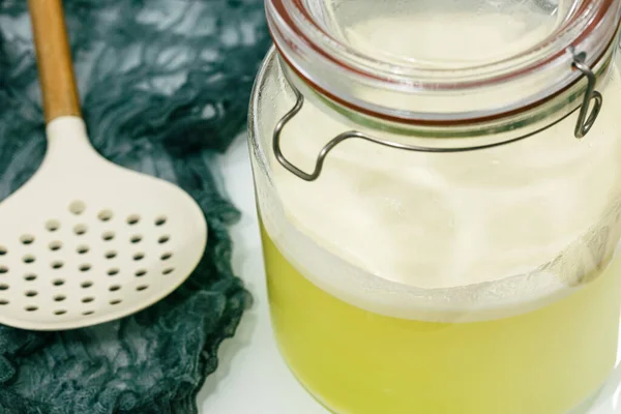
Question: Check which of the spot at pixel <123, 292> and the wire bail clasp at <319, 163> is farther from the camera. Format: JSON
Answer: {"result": "spot at pixel <123, 292>"}

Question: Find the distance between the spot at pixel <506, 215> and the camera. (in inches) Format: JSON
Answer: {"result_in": 17.6}

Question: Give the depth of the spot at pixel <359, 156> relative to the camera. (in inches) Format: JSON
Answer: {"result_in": 17.8}

